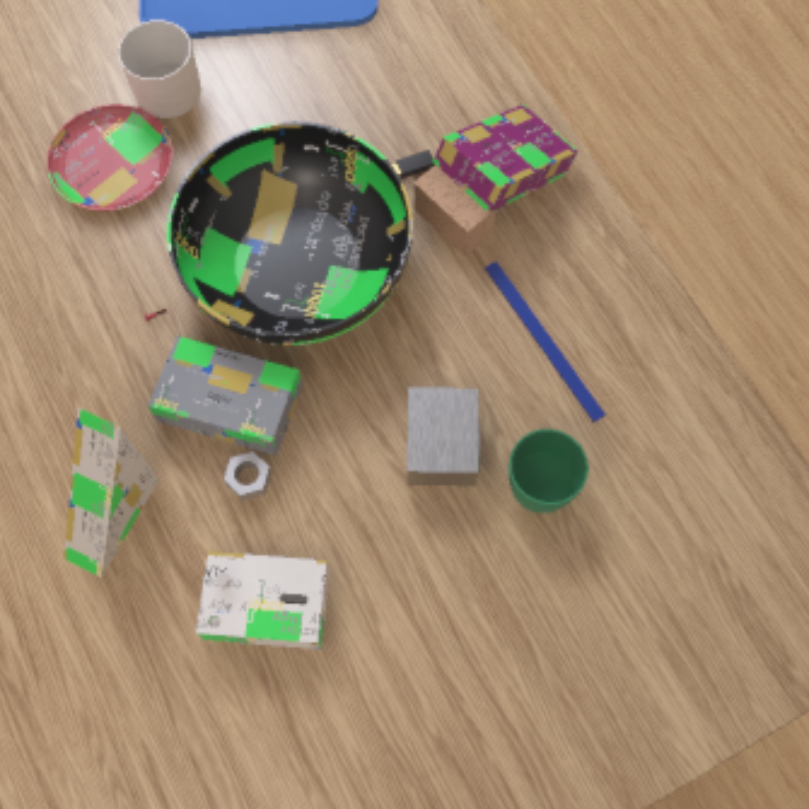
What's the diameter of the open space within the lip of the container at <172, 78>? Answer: roughly 7.4 cm
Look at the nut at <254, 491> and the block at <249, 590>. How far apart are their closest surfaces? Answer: roughly 6.0 cm
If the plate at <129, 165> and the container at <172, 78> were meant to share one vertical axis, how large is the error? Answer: roughly 11.0 cm
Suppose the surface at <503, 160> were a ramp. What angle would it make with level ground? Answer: roughly 25 degrees
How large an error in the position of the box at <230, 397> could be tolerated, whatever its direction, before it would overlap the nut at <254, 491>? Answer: roughly 0.8 cm
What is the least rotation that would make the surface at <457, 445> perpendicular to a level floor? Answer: roughly 90 degrees
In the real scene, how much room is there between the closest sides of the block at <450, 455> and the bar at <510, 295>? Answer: roughly 9.0 cm
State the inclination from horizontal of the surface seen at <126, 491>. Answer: roughly 90 degrees
